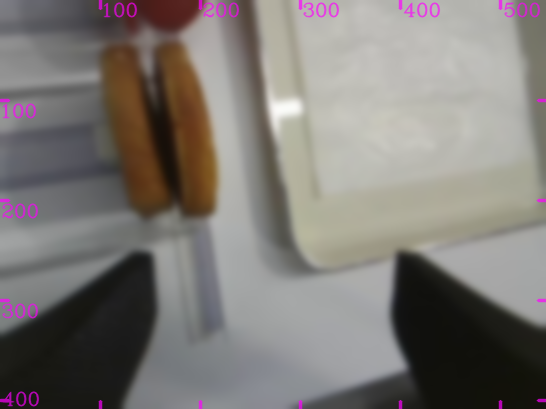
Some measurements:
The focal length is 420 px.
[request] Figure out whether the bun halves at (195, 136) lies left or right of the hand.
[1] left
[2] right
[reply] 1
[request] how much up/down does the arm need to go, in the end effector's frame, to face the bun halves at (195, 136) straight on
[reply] 1.9 centimeters up
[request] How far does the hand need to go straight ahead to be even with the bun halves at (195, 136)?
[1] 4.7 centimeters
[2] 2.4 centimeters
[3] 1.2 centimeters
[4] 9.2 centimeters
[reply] 4
